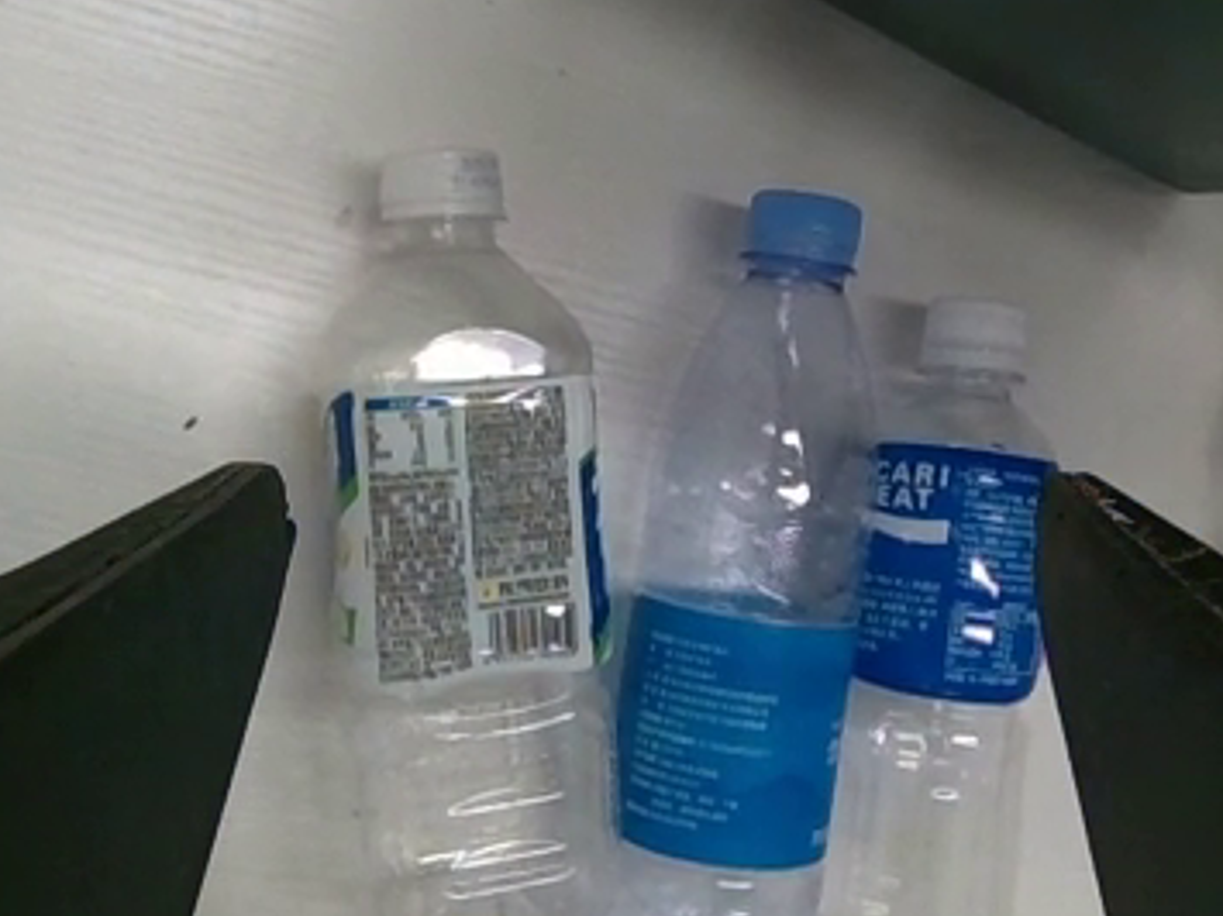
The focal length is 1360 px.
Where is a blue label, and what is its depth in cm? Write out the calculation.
Location: (732, 697)
Endpoints: (709, 862), (744, 616)
Apparent span = √((744 − 709)² + (862 − 616)²) = 248 px
Actual span ≈ 6.3 cm
Depth = focal length × actual span ÷ apparent span = 1360 × 6.3 ÷ 248 = 34.5 cm
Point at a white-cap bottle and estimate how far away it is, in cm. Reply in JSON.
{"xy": [921, 883], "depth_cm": 38.7}
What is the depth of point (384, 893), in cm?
32.2
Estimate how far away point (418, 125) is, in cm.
37.4
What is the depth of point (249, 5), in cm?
35.6
